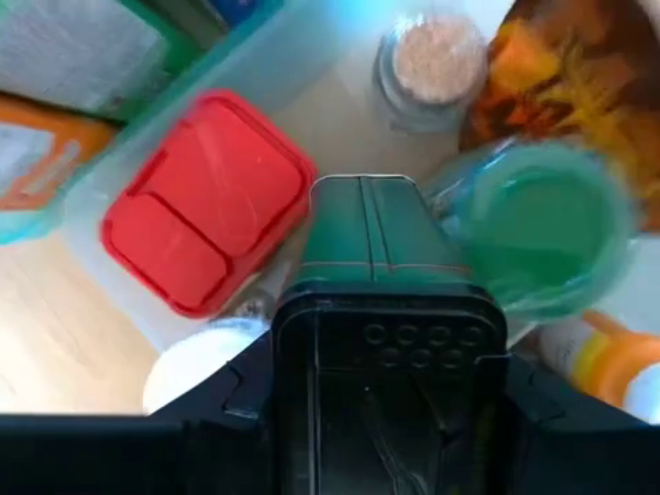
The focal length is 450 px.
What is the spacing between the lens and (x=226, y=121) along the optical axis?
0.441 feet

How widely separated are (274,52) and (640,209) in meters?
0.129

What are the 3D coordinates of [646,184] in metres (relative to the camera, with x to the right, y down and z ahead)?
(0.086, -0.017, 0.121)

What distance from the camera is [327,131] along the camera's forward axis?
0.700 ft

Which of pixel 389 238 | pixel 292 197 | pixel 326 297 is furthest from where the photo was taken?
pixel 292 197

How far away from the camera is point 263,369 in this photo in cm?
7.2

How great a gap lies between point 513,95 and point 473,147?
0.137 ft

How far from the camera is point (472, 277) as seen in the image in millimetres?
74

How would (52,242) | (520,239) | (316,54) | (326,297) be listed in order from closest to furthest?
(326,297)
(520,239)
(316,54)
(52,242)

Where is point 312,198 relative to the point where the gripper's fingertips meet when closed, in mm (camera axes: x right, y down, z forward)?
(-13, -34, 13)

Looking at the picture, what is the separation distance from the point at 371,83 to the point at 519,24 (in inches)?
3.25

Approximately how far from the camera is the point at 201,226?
0.138m

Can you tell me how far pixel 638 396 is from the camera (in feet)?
0.433

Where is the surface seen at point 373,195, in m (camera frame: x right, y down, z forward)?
(0.011, -0.013, 0.116)

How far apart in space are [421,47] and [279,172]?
0.070m

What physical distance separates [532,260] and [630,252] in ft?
0.082

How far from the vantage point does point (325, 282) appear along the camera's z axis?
0.234 ft

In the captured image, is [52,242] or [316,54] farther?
[52,242]

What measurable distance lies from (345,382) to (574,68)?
11.0 cm

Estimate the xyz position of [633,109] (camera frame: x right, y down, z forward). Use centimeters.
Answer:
(7.6, -3.5, 11.2)

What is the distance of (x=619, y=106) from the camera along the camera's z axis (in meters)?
0.116

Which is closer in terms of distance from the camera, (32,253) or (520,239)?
(520,239)

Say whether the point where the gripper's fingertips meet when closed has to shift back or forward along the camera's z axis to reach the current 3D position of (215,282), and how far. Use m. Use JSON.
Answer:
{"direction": "forward", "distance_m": 0.030}

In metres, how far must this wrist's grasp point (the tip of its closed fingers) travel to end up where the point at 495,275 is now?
0.035

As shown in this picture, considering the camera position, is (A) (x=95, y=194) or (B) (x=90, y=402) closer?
(A) (x=95, y=194)

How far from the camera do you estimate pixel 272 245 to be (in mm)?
139

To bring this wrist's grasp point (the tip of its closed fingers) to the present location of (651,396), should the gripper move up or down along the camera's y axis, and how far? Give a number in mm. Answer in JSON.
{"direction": "down", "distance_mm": 23}
